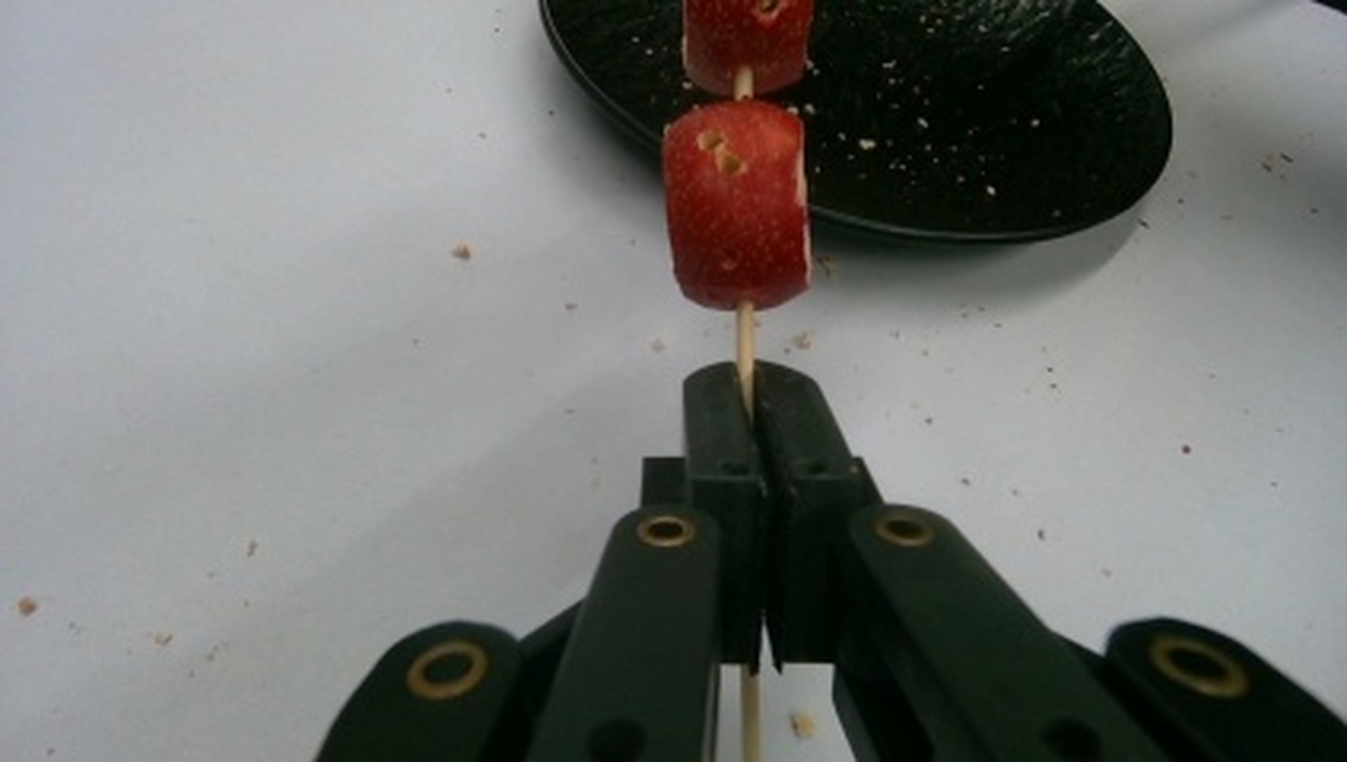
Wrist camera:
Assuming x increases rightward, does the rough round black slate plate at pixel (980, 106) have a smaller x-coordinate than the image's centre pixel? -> No
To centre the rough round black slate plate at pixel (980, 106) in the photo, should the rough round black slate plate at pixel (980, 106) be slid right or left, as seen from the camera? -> Left
